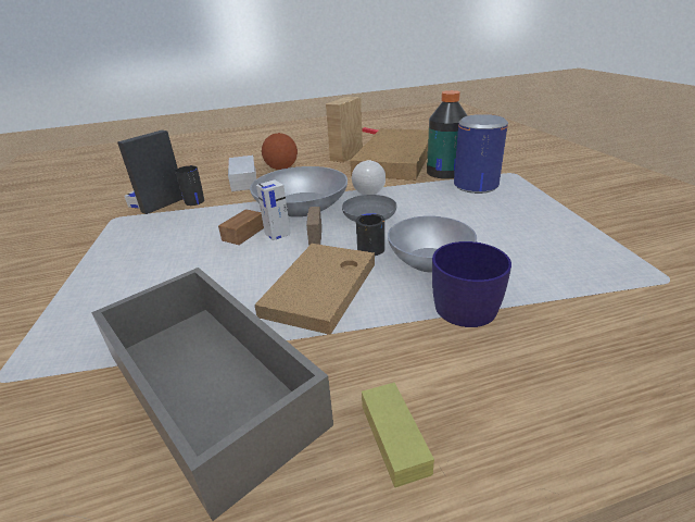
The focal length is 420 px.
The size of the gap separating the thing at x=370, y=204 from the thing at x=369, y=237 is 3.5cm.
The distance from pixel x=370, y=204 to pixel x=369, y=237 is 14.5cm.
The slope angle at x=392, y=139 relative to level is 0 deg.
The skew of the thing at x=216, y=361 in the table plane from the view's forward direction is 40 deg.
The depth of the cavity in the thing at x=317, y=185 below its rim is 3.5cm.
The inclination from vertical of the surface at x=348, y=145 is 0 deg.
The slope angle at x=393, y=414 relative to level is 0 deg.
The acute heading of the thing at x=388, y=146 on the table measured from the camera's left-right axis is 72 deg.
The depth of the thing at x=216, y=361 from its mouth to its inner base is 4.8cm.
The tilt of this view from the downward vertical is 58 deg.
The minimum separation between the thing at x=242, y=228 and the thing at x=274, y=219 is 1.3cm.
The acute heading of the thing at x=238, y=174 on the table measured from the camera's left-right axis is 77 deg.
